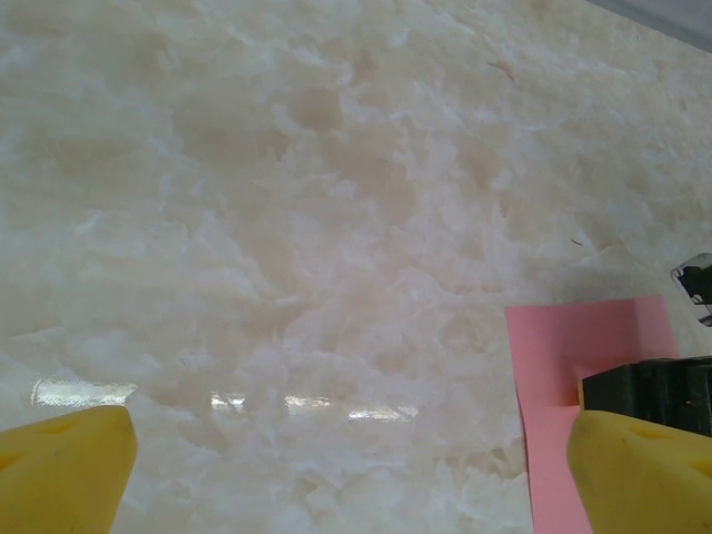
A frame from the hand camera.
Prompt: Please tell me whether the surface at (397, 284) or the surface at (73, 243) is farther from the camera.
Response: the surface at (397, 284)

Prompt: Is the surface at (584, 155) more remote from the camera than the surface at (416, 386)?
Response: yes

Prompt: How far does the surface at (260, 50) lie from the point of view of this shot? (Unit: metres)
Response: roughly 0.297 m

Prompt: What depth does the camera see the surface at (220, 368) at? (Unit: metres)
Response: roughly 0.248 m

